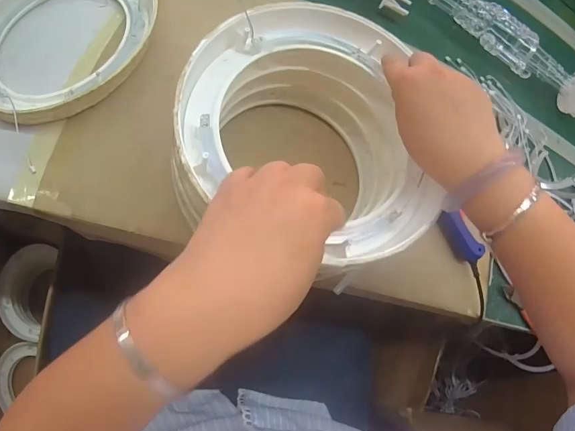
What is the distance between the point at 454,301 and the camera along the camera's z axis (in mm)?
424

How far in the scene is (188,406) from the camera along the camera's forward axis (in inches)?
15.35

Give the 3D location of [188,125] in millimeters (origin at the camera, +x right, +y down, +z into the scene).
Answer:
(-73, -66, 291)

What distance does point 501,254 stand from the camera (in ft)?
0.823

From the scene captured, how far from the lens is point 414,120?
277mm

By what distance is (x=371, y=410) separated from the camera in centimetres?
53.3

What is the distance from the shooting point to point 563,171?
56.6cm

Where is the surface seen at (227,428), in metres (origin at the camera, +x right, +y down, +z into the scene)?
(-0.054, 0.170, 0.304)

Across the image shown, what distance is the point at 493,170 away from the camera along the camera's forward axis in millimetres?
243

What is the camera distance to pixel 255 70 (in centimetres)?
35.0

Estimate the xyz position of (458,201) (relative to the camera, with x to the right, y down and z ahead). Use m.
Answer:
(0.114, -0.012, 0.264)

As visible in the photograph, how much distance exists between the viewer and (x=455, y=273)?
43.6cm
